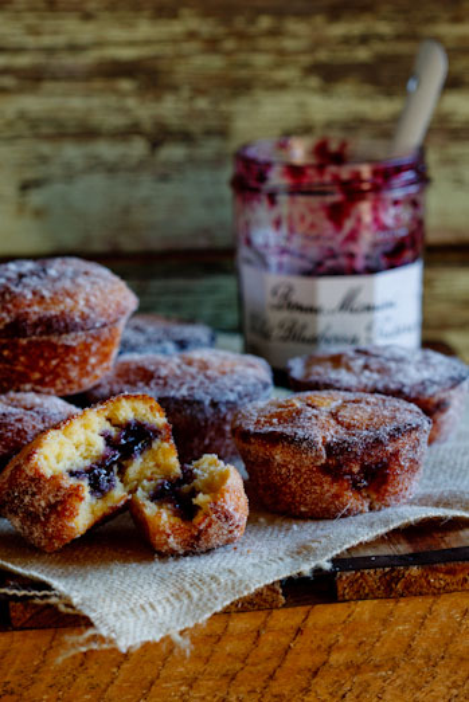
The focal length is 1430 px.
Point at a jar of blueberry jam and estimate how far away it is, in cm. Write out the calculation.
Pixel: (327, 244)
Edge pixels: (324, 140), (332, 346)
Span in pixels = √((332 - 324)² + (346 - 140)²) = 206 px
Actual span ≈ 8.6 cm
Distance from the camera = focal length × actual span / span in pixels = 1430 × 8.6 / 206 = 59.7 cm
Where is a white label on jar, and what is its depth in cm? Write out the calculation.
Pixel: (329, 310)
Edge pixels: (243, 316), (421, 305)
Span in pixels = √((421 - 243)² + (316 - 305)²) = 178 px
Actual span ≈ 7.4 cm
Distance from the camera = focal length × actual span / span in pixels = 1430 × 7.4 / 178 = 59.4 cm
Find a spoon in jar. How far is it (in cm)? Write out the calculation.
Pixel: (421, 97)
Edge pixels: (403, 152), (437, 42)
Span in pixels = √((437 - 403)² + (152 - 42)²) = 115 px
Actual span ≈ 4.9 cm
Distance from the camera = focal length × actual span / span in pixels = 1430 × 4.9 / 115 = 60.9 cm
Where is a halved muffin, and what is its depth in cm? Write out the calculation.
Pixel: (192, 508)
Edge pixels: (136, 522), (245, 493)
Span in pixels = √((245 - 136)² + (522 - 493)²) = 113 px
Actual span ≈ 3.5 cm
Distance from the camera = focal length × actual span / span in pixels = 1430 × 3.5 / 113 = 44.3 cm
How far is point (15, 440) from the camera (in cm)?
47.3
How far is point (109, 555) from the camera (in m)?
0.449
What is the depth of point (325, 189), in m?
0.583
